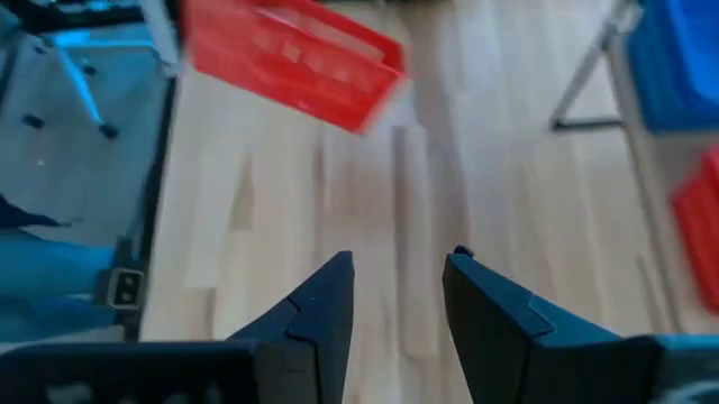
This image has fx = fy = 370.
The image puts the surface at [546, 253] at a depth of 41.5 cm.
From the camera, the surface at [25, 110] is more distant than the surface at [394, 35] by 86.7 cm.
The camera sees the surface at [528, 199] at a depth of 43.5 cm.
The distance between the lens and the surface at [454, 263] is 9.5 cm.
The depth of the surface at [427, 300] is 41.6 cm.
